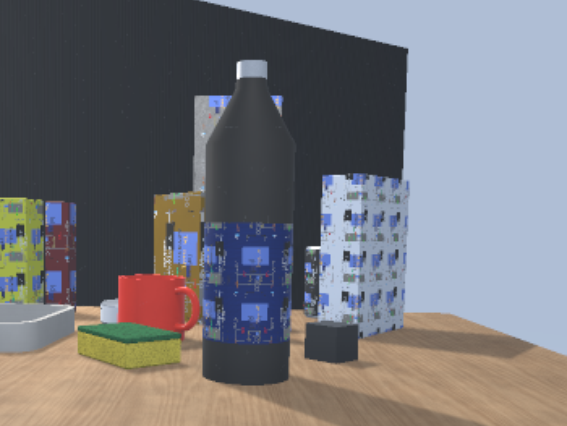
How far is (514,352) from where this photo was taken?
36.04 inches

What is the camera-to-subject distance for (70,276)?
3.780 ft

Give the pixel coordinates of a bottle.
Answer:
(248, 237)

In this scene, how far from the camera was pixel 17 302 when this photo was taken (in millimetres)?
1033

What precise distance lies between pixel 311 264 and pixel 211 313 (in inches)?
21.25

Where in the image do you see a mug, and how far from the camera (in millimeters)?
[156, 302], 878 millimeters

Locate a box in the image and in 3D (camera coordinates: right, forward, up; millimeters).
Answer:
(363, 251), at (108, 986, -55)

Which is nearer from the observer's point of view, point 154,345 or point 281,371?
point 281,371

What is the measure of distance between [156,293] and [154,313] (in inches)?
1.00

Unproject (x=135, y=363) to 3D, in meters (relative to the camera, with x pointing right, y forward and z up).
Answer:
(-0.155, 0.713, -0.158)

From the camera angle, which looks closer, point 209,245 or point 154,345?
point 209,245

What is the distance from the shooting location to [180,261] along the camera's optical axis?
1122 mm

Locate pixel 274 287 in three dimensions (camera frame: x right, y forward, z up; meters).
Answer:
(-0.008, 0.670, -0.071)

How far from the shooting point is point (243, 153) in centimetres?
66.4

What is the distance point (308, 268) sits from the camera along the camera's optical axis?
1.21 m

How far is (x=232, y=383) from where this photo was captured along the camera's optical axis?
65.9cm

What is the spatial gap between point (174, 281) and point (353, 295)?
9.91 inches

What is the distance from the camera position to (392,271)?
42.21 inches

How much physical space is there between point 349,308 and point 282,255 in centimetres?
32.9
